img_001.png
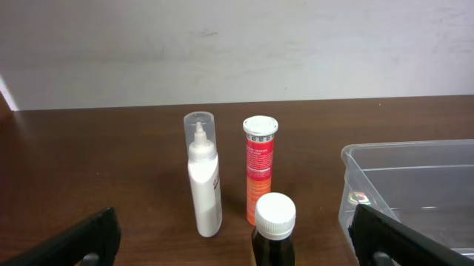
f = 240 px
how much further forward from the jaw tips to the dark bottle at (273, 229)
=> roughly 2.0 inches
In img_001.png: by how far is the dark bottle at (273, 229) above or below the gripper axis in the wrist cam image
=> 2.5 inches down
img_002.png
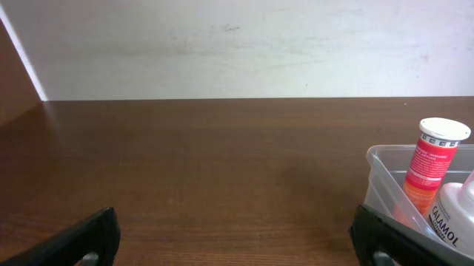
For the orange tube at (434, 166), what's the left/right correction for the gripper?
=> 7.1 inches right
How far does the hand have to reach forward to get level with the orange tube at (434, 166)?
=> roughly 4.4 inches
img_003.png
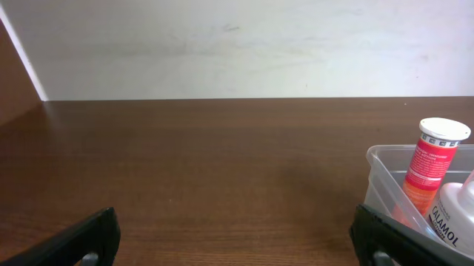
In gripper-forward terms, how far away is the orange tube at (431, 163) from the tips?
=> roughly 4.4 inches
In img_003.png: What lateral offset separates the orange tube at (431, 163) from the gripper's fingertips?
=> 6.9 inches right
